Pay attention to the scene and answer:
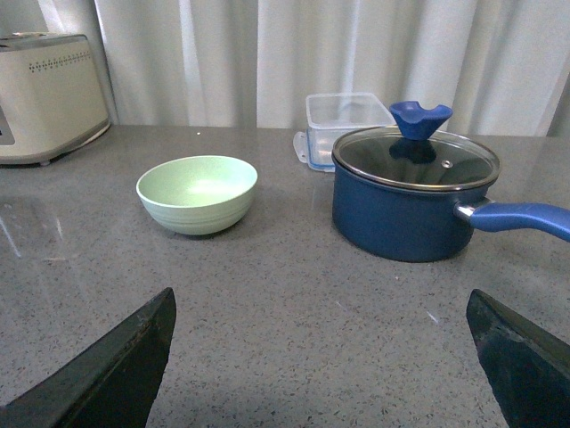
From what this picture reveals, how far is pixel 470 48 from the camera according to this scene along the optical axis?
65.7cm

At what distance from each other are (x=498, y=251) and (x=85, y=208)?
19.53 inches

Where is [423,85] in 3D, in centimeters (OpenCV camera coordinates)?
(26.5, -25.5, 67.6)

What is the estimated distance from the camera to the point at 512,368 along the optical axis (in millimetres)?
83

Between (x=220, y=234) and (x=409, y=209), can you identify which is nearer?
(x=409, y=209)

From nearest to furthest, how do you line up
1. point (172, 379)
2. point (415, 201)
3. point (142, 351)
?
point (142, 351)
point (172, 379)
point (415, 201)

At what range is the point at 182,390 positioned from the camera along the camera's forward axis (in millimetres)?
241

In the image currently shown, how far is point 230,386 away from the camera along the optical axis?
243 millimetres

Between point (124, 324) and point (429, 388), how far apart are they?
229 millimetres

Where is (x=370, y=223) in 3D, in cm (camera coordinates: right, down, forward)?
(8.5, 0.5, 35.1)

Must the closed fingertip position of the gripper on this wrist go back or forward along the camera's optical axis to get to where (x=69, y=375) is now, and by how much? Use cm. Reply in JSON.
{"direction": "back", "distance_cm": 3.5}

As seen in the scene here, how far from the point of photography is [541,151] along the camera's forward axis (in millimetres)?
639

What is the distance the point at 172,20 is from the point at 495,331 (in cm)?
75.5

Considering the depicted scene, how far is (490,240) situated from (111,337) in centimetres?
41.1

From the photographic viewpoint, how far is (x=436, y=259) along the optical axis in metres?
0.36

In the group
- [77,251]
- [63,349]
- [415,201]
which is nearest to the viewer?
[63,349]

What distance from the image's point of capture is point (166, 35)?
68.9 centimetres

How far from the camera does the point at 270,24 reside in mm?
645

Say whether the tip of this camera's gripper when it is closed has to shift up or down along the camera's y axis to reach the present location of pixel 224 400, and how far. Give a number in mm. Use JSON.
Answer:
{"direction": "down", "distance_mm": 99}

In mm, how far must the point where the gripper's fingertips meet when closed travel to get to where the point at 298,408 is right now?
164

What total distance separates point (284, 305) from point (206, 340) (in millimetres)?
72

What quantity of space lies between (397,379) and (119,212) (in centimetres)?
37.1

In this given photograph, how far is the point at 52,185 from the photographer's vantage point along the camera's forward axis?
0.52 m

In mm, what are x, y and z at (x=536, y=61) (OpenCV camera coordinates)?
(460, -288, 644)

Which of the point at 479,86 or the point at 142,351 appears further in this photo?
the point at 479,86

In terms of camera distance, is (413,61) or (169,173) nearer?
(169,173)

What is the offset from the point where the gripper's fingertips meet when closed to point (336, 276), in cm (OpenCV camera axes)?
(4.1, 3.4, 24.0)
